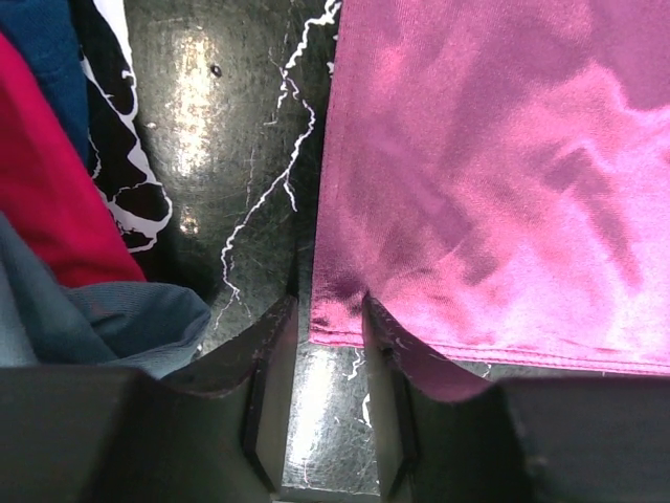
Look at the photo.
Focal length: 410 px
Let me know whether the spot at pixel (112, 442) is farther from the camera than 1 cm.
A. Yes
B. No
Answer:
A. Yes
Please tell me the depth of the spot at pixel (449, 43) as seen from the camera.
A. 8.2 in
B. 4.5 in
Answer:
B. 4.5 in
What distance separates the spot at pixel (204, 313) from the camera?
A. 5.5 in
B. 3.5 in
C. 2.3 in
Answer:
A. 5.5 in
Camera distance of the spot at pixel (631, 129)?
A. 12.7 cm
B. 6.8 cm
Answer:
A. 12.7 cm
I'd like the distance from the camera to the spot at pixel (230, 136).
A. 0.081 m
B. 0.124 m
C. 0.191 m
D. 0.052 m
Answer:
B. 0.124 m
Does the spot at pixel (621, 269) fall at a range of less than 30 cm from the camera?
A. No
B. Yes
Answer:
B. Yes
